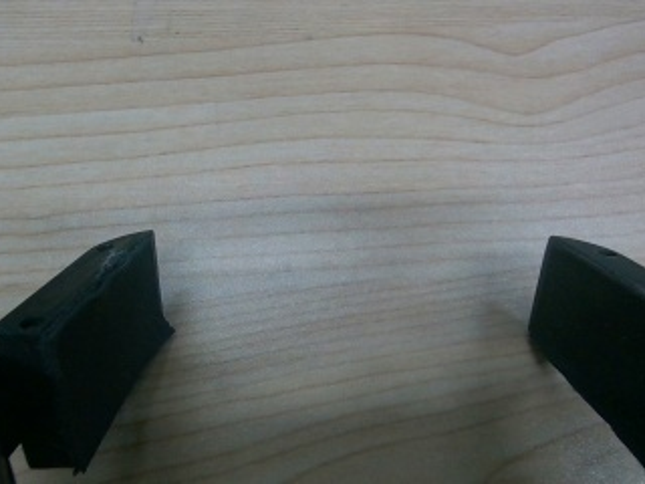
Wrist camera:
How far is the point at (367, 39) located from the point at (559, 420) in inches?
4.6
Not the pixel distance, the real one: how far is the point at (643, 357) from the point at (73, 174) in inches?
5.0
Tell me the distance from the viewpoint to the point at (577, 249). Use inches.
3.0
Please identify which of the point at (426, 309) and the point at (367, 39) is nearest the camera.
point at (426, 309)
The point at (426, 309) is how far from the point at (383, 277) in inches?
0.5
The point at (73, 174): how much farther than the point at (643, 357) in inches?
2.0
